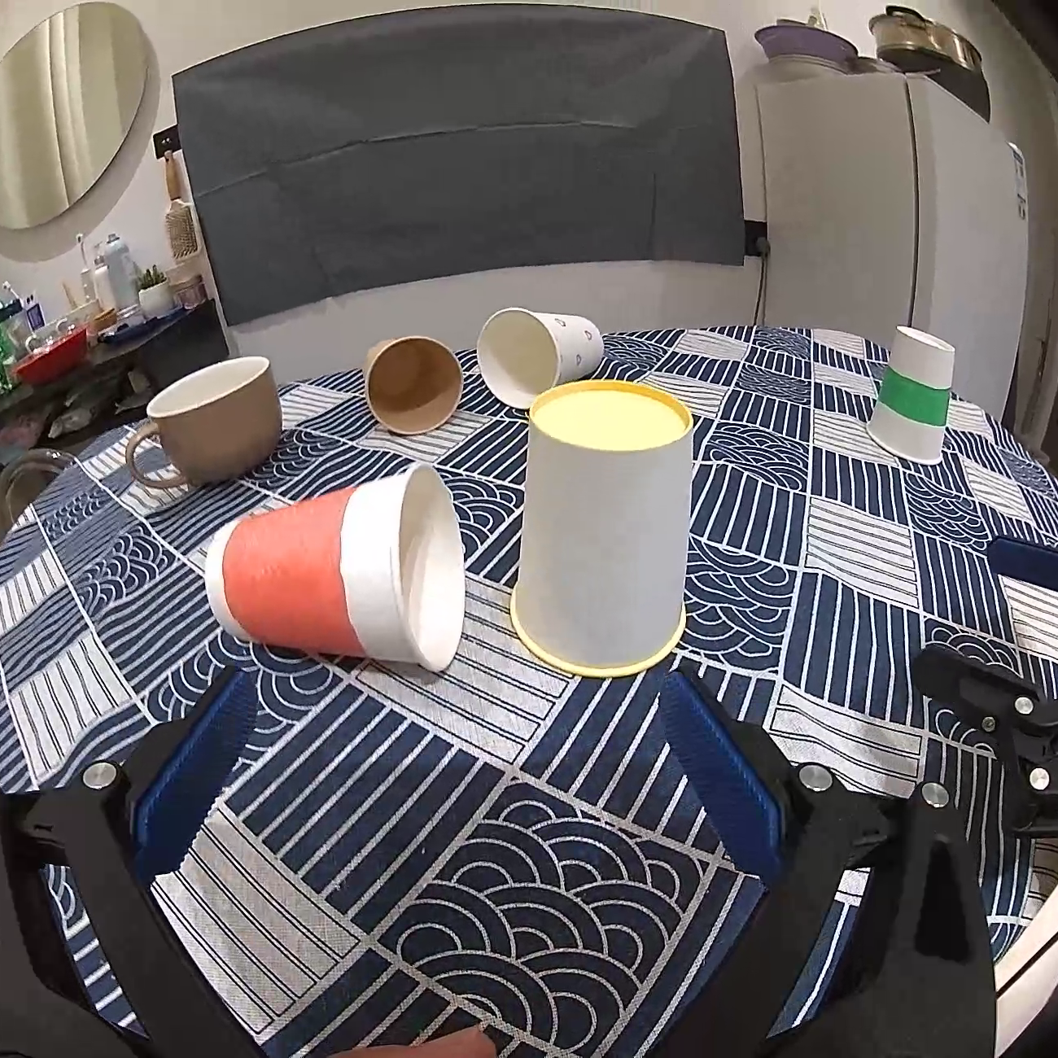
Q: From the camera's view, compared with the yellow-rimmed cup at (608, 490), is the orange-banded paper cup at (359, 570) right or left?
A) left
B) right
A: A
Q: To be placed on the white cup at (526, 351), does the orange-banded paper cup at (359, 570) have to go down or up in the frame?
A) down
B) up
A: B
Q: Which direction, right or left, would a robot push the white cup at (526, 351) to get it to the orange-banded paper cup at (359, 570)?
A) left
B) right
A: A
